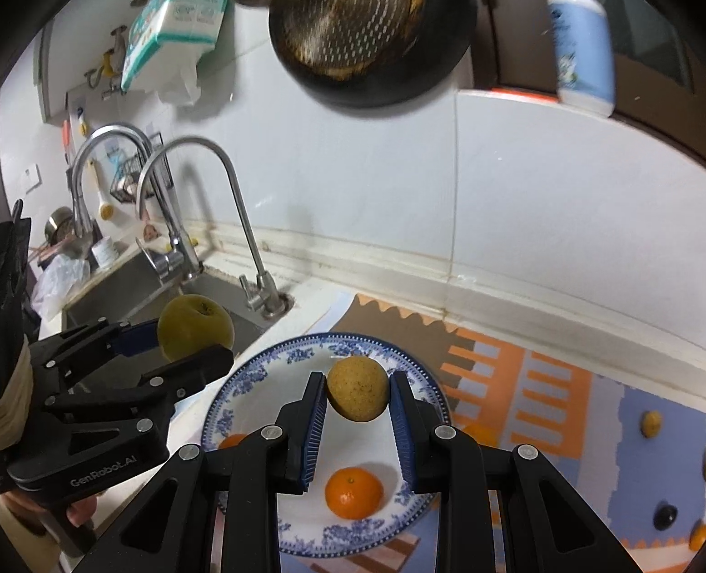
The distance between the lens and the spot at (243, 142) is 14.6 inches.
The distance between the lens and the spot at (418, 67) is 7.0 inches.
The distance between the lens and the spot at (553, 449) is 6.4 inches.
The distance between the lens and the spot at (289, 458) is 2.5 inches.
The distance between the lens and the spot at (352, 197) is 12.9 inches.
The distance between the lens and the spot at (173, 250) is 18.9 inches.
